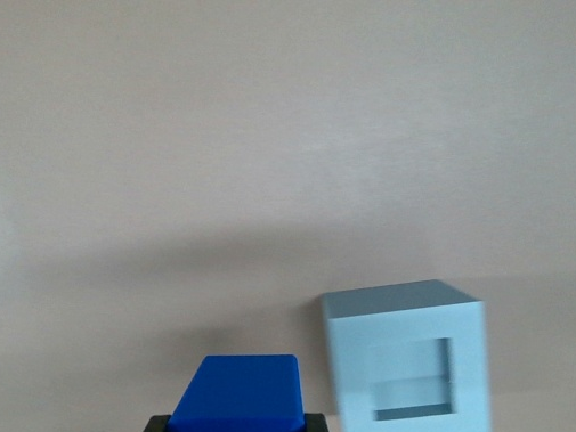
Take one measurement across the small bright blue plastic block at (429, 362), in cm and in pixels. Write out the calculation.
Real span ≈ 9.4 cm
Edge pixels: (333, 373), (486, 356)
Span in the image = √((486 - 333)² + (373 - 356)²) = 154 px
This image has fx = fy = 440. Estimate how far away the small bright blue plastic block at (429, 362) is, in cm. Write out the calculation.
Depth = focal length · real span / span in the image = 440 · 9.4 / 154 = 26.9 cm
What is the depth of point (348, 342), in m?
0.27
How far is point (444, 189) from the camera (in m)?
0.33
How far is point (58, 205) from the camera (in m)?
0.34
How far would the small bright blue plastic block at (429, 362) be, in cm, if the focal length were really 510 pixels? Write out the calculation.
Depth = focal length · real span / span in the image = 510 · 9.4 / 154 = 31.1 cm
